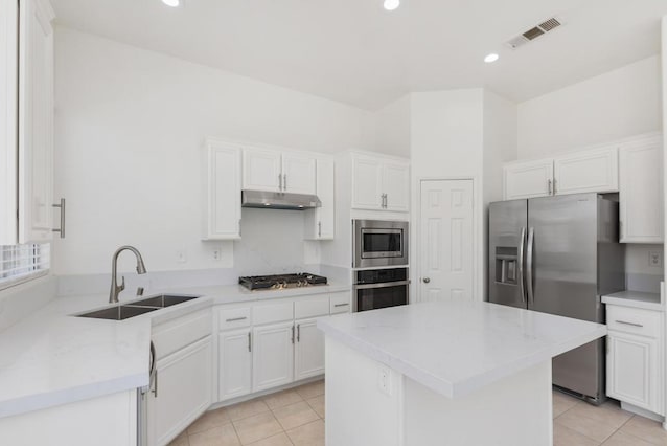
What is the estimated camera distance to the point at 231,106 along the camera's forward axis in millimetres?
3336

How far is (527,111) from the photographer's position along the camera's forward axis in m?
3.95

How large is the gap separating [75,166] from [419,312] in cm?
286

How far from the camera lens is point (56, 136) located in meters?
2.56

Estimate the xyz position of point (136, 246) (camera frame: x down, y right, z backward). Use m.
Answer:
(0.20, -1.71, -2.81)

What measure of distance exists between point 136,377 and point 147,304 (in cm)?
164

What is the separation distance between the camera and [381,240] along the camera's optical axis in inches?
137

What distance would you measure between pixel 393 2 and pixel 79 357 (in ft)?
8.86

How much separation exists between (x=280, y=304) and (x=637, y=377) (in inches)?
113

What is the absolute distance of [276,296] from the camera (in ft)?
9.32

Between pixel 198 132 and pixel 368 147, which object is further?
pixel 368 147

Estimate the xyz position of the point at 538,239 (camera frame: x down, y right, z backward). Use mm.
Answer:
(151, 1905, -3010)

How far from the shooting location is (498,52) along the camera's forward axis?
9.71 feet

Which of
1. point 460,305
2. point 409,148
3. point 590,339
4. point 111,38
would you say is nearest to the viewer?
point 590,339

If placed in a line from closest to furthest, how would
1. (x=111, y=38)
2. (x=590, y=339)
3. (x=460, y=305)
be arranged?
(x=590, y=339) < (x=460, y=305) < (x=111, y=38)

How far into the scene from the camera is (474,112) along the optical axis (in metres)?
3.58

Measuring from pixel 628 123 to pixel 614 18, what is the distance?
3.76 ft

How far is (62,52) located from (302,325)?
2995 millimetres

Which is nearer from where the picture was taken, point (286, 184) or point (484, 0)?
point (484, 0)

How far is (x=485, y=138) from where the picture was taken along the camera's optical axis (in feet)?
11.7

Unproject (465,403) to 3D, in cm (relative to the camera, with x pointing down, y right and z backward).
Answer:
(84, 62, -151)

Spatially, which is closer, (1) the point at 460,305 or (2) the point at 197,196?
(1) the point at 460,305

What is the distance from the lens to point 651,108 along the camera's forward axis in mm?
3003
